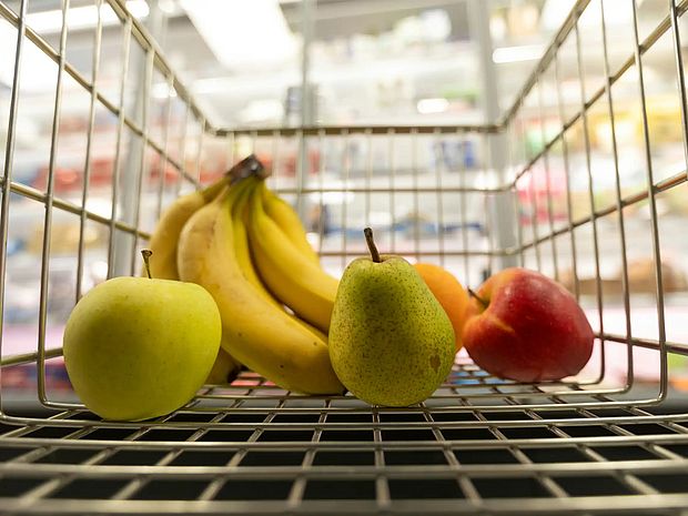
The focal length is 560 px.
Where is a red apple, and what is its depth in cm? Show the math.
Position in the image: (527, 327)
Edges: (469, 305), (592, 352)
Span in the image = √((592 − 469)² + (352 − 305)²) = 132 px
True span ≈ 7.7 cm
Distance = focal length × true span / span in the image = 560 × 7.7 / 132 = 32.7 cm
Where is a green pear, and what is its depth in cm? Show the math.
Position in the image: (388, 332)
Edges: (366, 228), (406, 405)
Span in the image = √((406 − 366)² + (405 − 228)²) = 181 px
True span ≈ 8.7 cm
Distance = focal length × true span / span in the image = 560 × 8.7 / 181 = 26.9 cm
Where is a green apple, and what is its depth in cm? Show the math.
Position in the image: (141, 346)
Edges: (70, 380), (218, 310)
Span in the image = √((218 − 70)² + (380 − 310)²) = 164 px
True span ≈ 7.2 cm
Distance = focal length × true span / span in the image = 560 × 7.2 / 164 = 24.6 cm
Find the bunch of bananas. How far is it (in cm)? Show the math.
Position in the image: (252, 280)
Edges: (199, 191), (323, 393)
Span in the image = √((323 − 199)² + (393 − 191)²) = 237 px
True span ≈ 15.2 cm
Distance = focal length × true span / span in the image = 560 × 15.2 / 237 = 35.9 cm
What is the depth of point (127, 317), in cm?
24.3
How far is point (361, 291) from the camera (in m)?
0.272
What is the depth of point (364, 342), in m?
0.261
